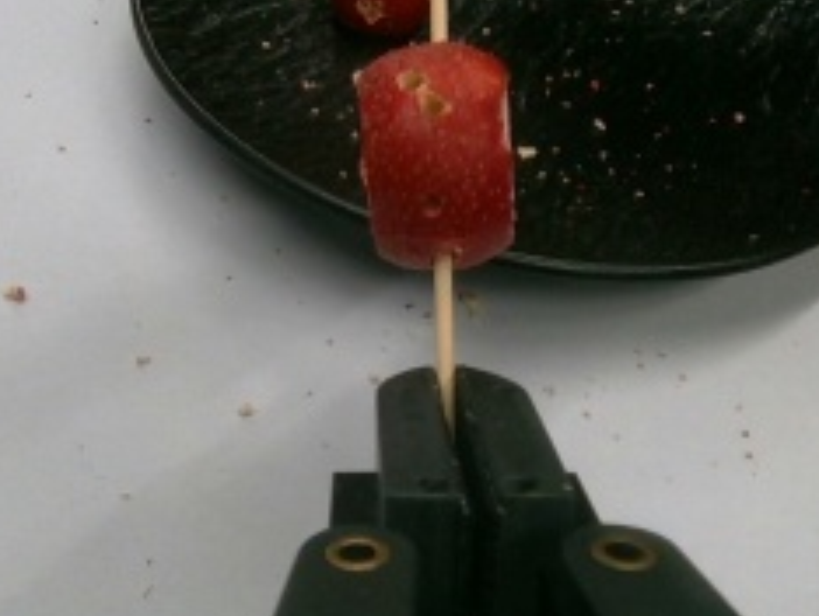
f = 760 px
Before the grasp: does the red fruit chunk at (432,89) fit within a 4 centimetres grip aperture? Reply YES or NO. YES
